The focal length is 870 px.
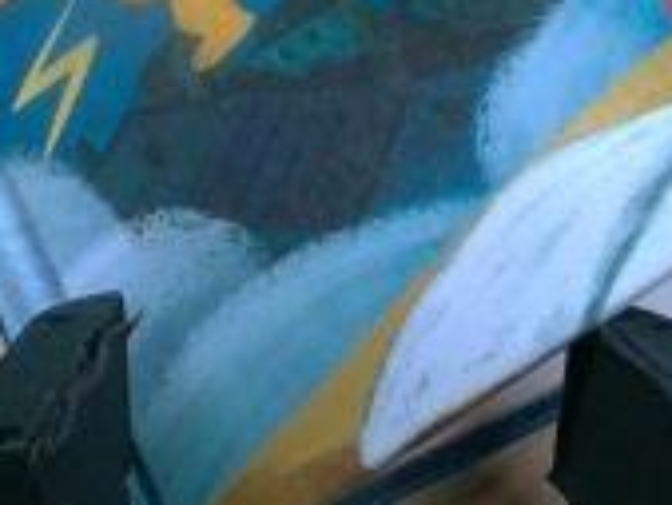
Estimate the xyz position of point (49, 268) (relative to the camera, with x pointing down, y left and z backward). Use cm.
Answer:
(0.2, 3.7, -11.0)

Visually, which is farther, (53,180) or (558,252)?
(53,180)

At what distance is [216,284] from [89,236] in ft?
0.073

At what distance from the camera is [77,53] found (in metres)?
0.125

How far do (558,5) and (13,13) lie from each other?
8.5cm

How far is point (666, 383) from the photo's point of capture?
78mm

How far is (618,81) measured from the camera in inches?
3.56

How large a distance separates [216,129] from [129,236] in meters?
0.017

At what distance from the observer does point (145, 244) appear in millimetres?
104

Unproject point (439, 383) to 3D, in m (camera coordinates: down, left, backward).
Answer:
(0.013, -0.010, -0.084)

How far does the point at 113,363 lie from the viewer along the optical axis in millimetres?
84

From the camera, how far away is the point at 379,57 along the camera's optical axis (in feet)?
0.337

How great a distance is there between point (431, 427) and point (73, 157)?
0.064m

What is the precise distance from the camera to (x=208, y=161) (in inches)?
4.13

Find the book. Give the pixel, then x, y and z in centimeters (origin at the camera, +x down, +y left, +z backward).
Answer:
[316,89], at (-1.9, 0.3, -10.4)

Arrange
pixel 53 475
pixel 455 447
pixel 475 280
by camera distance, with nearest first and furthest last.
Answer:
pixel 53 475 → pixel 475 280 → pixel 455 447

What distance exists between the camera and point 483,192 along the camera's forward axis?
9.1 centimetres

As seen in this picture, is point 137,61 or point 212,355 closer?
point 212,355
